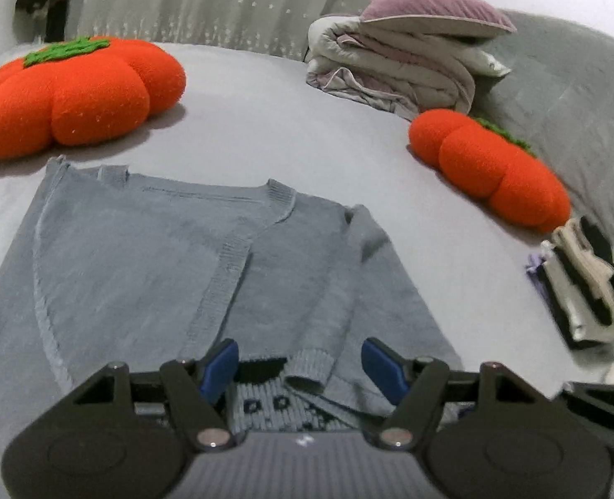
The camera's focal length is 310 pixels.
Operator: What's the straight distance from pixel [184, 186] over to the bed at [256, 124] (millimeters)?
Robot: 226 mm.
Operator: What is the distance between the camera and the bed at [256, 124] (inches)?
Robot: 17.9 in.
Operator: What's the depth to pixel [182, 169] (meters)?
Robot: 0.307 m.
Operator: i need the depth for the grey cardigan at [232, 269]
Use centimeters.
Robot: 21.9 cm.
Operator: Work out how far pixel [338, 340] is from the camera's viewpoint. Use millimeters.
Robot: 191 mm.
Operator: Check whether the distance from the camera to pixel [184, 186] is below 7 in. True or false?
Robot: False.
